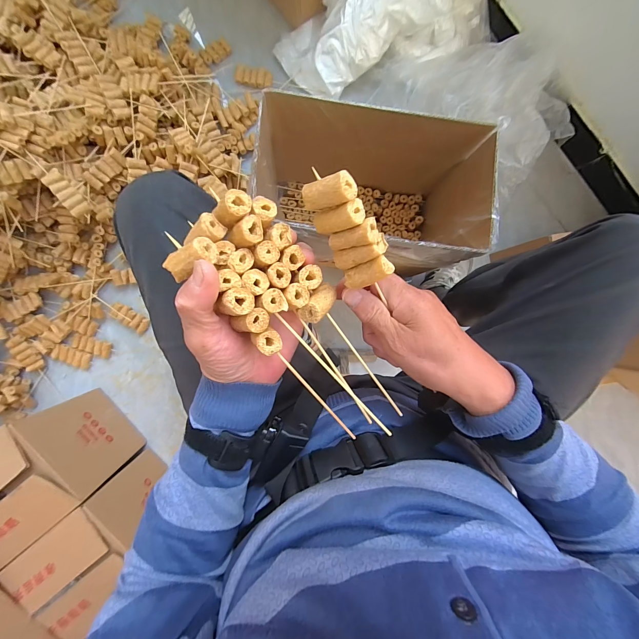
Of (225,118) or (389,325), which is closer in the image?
(389,325)

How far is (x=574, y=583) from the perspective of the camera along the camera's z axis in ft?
0.607

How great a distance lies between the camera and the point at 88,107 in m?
0.631

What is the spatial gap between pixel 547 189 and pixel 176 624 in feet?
3.483

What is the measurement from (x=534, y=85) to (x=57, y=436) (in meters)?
1.163

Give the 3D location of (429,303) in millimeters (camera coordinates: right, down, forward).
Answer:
(86, -13, 232)

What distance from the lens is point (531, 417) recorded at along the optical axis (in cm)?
22.9

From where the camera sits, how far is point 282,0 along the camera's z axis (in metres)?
0.697

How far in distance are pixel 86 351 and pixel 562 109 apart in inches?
50.10

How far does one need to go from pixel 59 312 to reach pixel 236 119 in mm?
638

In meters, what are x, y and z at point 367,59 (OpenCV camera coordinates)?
(0.113, -0.605, 0.691)

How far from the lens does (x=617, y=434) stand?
0.823m

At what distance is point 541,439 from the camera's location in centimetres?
23.7

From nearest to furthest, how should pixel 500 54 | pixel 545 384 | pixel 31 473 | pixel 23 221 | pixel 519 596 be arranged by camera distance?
pixel 519 596
pixel 545 384
pixel 31 473
pixel 500 54
pixel 23 221

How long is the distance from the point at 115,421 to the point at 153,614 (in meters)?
0.631

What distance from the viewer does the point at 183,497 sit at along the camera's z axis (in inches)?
10.19

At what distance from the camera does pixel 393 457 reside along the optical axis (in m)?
0.283

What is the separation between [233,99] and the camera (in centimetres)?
70.8

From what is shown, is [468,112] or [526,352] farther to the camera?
[468,112]

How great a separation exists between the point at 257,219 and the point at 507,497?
1.047ft

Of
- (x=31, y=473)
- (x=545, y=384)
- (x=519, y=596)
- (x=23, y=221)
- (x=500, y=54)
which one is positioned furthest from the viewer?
(x=23, y=221)

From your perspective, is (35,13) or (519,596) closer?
(519,596)

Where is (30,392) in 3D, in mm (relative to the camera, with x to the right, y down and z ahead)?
(-718, 181, 738)
